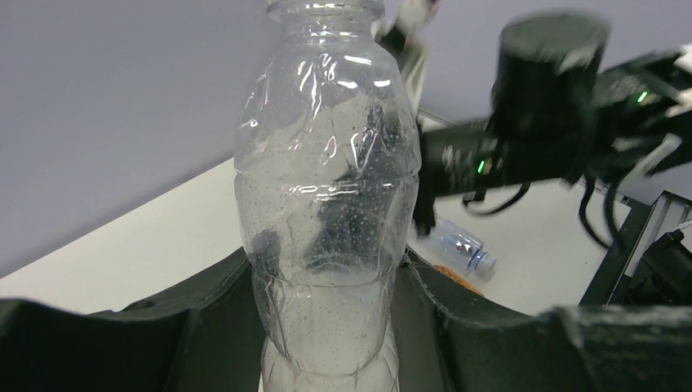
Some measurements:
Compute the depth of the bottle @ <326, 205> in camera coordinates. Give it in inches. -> about 3.3 inches
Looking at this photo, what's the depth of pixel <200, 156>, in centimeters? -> about 75.1 centimeters
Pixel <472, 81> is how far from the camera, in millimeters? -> about 857 millimeters
